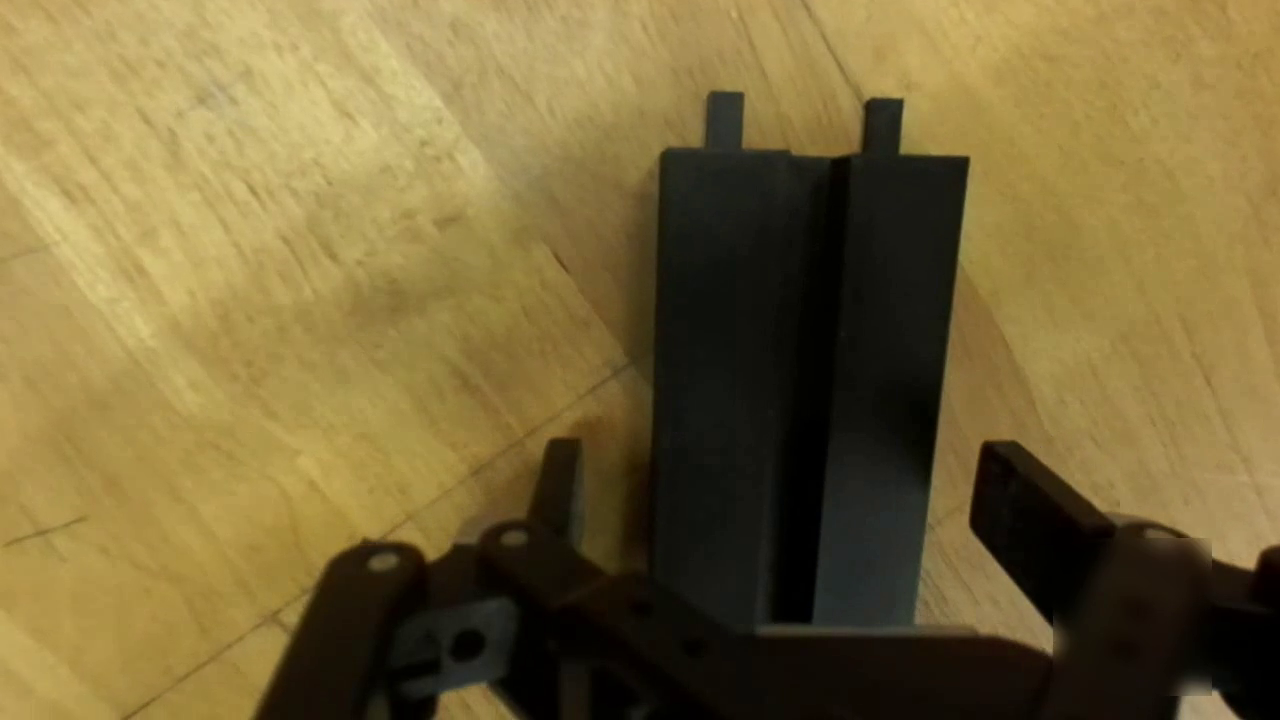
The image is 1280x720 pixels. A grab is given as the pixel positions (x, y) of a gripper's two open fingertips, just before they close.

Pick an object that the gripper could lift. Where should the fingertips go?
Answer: [[598, 390], [956, 396]]

